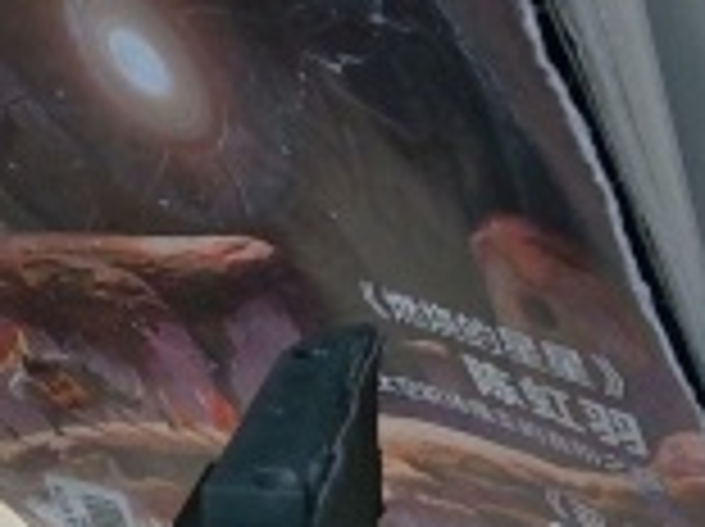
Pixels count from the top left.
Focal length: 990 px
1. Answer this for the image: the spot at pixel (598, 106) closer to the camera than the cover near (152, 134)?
Yes.
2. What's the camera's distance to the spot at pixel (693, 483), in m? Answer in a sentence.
Along the camera's viewing axis, the spot at pixel (693, 483) is 0.089 metres out.
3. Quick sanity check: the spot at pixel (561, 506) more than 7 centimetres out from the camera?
Yes.
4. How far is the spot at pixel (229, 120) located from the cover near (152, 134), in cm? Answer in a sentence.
The distance from the spot at pixel (229, 120) to the cover near (152, 134) is 1.8 centimetres.
